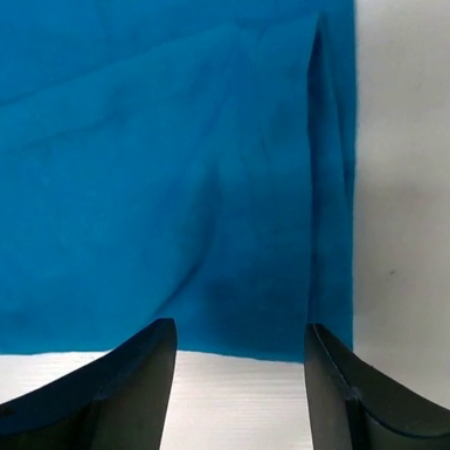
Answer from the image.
1. Can you see if the blue cloth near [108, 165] is left of the fingertips?
1. No 2. Yes
2. Yes
